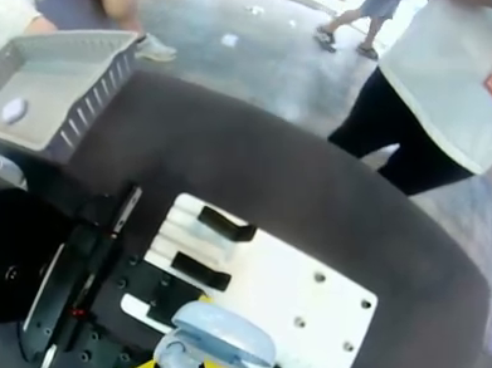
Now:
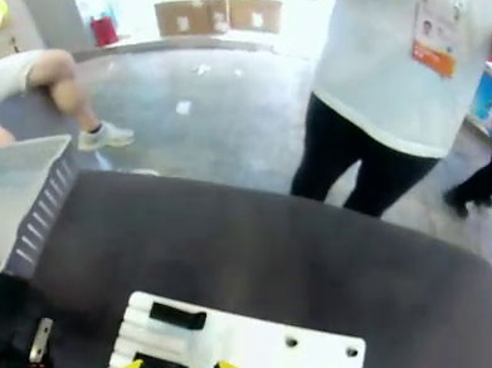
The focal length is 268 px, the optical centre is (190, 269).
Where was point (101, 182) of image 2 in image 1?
[156, 86]
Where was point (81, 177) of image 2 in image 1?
[135, 77]
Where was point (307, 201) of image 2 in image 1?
[355, 160]
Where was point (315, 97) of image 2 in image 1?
[380, 73]
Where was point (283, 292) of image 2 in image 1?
[321, 231]
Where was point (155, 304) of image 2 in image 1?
[206, 208]
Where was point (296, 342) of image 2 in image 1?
[324, 278]
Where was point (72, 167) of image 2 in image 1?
[131, 65]
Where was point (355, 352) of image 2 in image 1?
[368, 305]
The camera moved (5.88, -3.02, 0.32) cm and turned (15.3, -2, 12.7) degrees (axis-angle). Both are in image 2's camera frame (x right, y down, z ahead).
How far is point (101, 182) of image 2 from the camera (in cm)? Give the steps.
Match in image 1: (156, 86)
Lens distortion: too large to triangulate
Estimated depth ≈ 40.0 cm
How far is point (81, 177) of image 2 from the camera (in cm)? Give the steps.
Match in image 1: (135, 77)
Lens distortion: too large to triangulate
Estimated depth ≈ 41.2 cm
